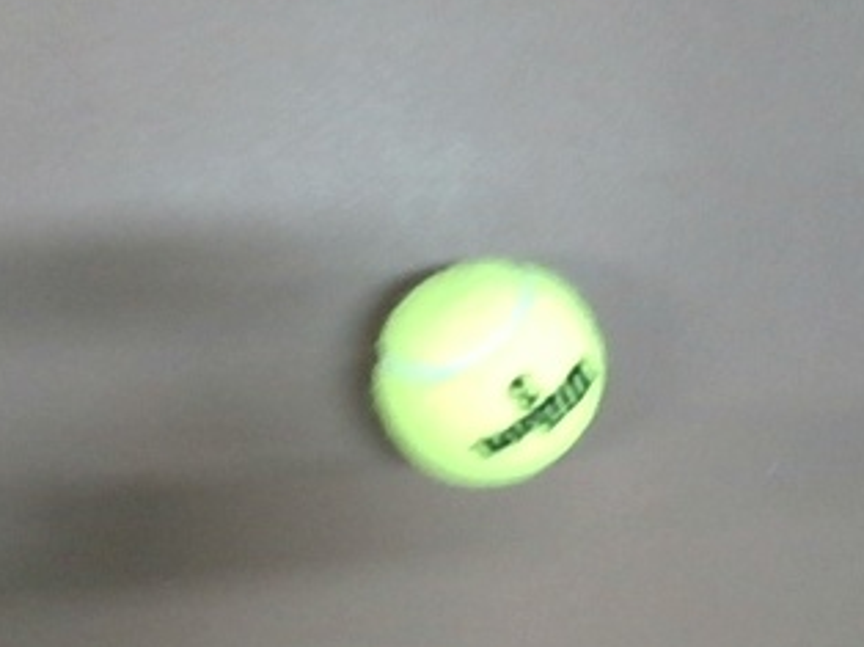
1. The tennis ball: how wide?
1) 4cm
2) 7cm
2)
